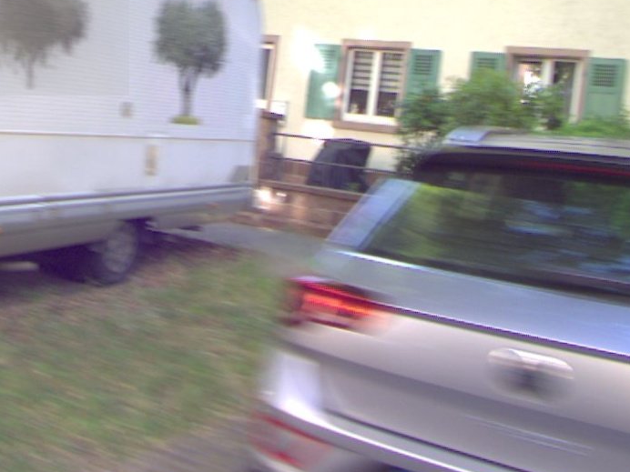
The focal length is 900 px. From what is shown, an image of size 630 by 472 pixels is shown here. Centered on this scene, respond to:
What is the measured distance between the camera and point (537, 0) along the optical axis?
15.4m

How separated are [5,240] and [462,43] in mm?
11552

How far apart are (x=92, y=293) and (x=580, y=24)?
35.6ft

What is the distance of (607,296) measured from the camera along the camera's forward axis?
7.72 ft

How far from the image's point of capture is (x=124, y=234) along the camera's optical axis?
7.50m

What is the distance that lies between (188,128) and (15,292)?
219 centimetres

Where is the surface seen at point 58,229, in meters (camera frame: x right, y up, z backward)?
(-1.87, 0.04, -6.38)

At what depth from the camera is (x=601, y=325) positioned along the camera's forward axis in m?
2.27

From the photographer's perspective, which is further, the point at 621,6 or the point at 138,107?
the point at 621,6

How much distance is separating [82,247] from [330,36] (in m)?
10.5

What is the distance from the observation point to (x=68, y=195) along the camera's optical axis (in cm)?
643

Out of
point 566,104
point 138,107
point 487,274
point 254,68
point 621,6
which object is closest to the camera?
point 487,274

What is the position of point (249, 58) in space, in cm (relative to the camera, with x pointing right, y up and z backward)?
(-66, 172, -897)

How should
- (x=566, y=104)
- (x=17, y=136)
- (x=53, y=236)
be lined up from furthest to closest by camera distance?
(x=566, y=104), (x=53, y=236), (x=17, y=136)

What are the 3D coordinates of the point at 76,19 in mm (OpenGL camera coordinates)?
(-1901, 1659, -6905)

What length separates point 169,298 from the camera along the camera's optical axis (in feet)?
23.1

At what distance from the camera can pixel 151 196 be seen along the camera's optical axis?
7469 mm

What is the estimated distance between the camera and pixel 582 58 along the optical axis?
15246mm

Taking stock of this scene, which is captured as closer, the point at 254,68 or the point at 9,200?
the point at 9,200

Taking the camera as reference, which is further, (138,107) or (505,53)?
(505,53)

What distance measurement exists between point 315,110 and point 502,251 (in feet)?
47.0

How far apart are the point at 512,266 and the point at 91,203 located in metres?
4.72

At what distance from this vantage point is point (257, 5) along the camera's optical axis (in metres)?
8.97
